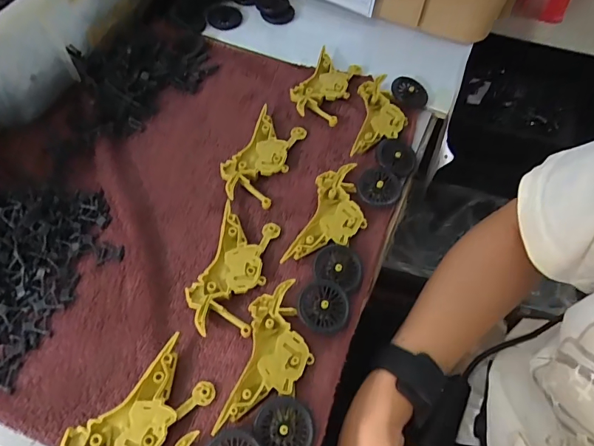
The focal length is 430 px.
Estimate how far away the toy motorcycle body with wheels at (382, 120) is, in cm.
39.9
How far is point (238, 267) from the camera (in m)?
0.316
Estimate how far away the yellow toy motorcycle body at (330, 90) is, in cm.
41.9
